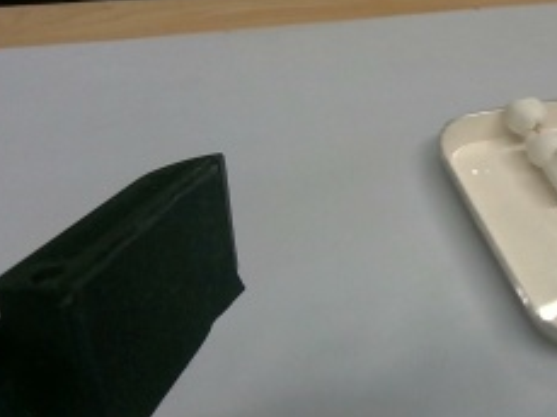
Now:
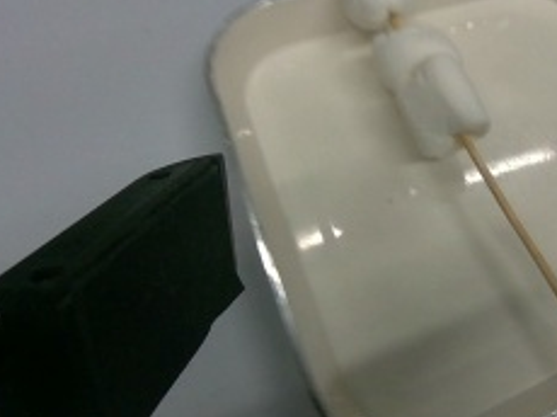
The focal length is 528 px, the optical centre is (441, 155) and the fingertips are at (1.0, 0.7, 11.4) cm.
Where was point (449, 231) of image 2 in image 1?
out of view
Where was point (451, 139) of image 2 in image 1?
out of view
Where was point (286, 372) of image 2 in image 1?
[501, 309]
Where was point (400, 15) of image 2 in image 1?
[541, 126]
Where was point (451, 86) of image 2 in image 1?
out of view
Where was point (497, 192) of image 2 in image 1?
out of view
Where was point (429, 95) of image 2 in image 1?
out of view
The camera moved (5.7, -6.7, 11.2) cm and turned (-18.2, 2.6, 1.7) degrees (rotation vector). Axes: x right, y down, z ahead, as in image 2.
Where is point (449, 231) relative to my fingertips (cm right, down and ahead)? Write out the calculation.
In image 1: out of view, so can't triangulate
Depth: about 16.3 cm
Right of the camera = (x - centre x) * depth / focal length = (449 - 441) * 16.3 / 528 = 0.2 cm
Down from the camera = (y - centre y) * depth / focal length = (231 - 155) * 16.3 / 528 = 2.3 cm
Offset = (right, down, depth) - fingertips = (0.2, 2.3, 16.3) - (1.0, 0.7, 11.4) = (-0.8, 1.6, 4.9) cm
Between the fingers? no
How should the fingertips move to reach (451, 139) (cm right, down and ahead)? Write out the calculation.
In image 1: out of view, so can't triangulate
Depth: about 16.7 cm
Right of the camera = (x - centre x) * depth / focal length = (451 - 441) * 16.7 / 528 = 0.3 cm
Down from the camera = (y - centre y) * depth / focal length = (139 - 155) * 16.7 / 528 = -0.5 cm
Offset = (right, down, depth) - fingertips = (0.3, -0.5, 16.7) - (1.0, 0.7, 11.4) = (-0.7, -1.2, 5.3) cm
Between the fingers? no
